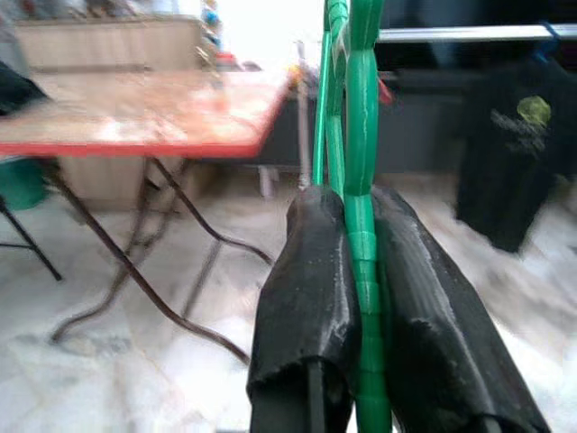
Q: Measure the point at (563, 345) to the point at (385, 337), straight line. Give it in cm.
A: 127.8
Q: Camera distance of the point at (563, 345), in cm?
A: 102.6
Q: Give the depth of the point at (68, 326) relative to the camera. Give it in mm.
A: 1024
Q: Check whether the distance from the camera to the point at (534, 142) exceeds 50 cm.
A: yes
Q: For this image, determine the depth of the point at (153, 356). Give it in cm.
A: 100.7
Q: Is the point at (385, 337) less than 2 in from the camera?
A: no
